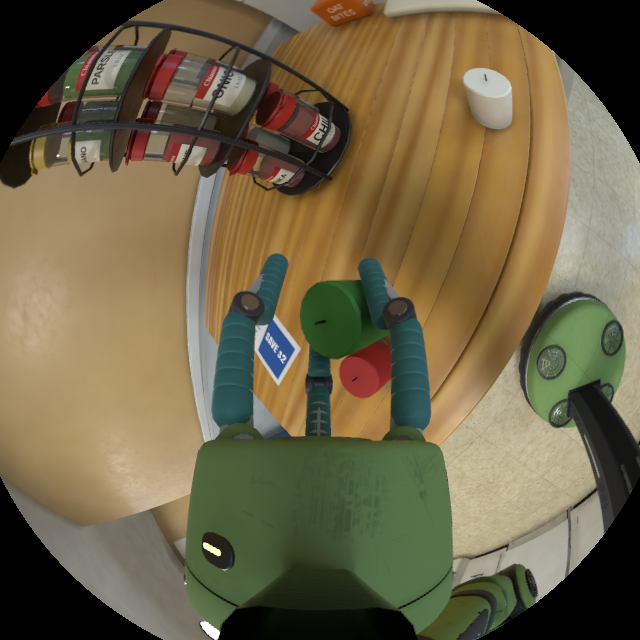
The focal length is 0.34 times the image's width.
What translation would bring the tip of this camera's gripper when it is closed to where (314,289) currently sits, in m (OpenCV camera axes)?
(-0.004, -0.002, -0.012)

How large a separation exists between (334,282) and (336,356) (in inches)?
1.55

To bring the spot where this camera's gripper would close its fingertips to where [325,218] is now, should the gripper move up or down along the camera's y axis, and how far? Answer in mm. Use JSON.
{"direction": "up", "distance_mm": 112}

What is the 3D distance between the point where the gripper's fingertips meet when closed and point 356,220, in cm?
13.9

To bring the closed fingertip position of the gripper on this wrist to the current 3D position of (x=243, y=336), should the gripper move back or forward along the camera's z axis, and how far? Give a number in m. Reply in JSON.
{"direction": "back", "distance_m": 0.056}

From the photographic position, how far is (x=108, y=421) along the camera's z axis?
0.482 meters

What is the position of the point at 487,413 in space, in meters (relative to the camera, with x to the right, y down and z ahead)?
(0.884, 0.493, 0.814)

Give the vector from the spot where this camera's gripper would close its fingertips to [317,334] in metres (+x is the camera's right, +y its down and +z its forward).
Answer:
(-0.003, 0.023, -0.008)

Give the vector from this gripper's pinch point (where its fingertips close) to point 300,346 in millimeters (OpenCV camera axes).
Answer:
(-30, 54, 186)

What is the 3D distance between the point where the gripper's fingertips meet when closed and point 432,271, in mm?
117

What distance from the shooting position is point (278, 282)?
0.104 meters

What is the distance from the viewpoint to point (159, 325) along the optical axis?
1.838ft

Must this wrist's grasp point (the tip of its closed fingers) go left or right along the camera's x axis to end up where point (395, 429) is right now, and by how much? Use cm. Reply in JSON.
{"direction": "right", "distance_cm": 2.1}

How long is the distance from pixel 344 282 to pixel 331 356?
4.1 cm

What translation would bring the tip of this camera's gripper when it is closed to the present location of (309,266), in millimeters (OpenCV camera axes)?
(-15, -56, 149)

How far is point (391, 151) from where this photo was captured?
0.566 feet

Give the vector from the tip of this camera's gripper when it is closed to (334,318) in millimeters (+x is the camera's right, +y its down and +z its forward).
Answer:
(6, 14, -18)

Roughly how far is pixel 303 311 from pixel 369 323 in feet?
0.131

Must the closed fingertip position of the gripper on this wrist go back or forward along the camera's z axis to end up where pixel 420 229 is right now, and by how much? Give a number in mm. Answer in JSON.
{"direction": "forward", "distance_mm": 47}

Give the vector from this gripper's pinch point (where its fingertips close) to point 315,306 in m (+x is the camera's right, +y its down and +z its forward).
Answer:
(-0.004, 0.007, -0.010)
